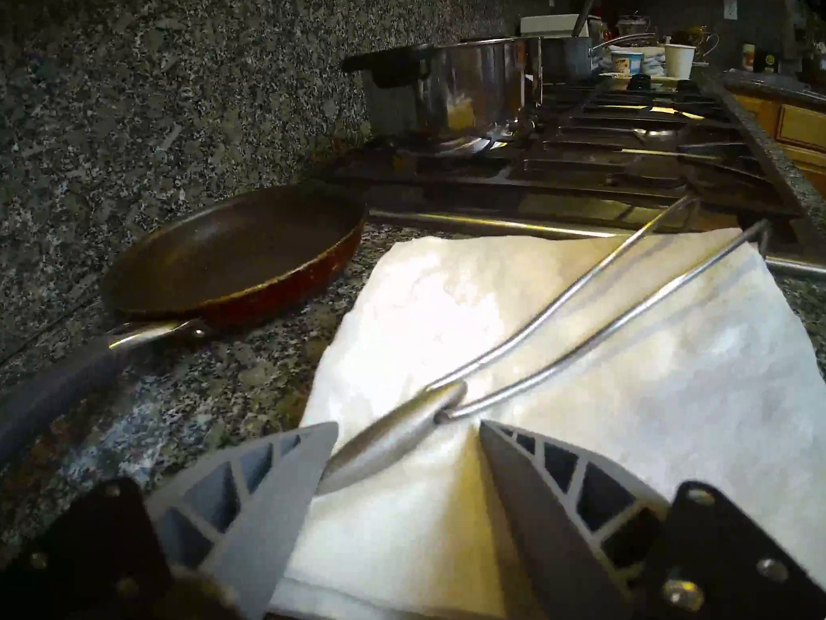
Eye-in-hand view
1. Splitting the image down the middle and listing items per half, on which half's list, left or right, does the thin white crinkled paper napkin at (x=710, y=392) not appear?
left
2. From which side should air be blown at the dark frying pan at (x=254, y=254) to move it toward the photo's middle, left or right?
left
